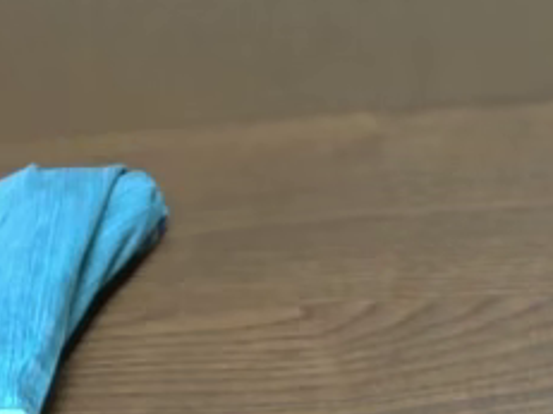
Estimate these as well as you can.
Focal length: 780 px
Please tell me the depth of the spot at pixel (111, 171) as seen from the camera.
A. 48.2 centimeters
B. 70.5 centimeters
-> A
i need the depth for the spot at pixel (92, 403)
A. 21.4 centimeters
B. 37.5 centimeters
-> B
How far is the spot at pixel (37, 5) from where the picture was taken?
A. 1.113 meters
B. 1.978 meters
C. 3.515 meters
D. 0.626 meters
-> D
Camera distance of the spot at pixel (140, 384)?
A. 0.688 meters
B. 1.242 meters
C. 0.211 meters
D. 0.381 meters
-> D
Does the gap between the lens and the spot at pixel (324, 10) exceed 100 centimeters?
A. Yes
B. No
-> B
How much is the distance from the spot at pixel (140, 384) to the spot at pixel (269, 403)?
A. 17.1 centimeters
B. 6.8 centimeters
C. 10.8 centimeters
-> B
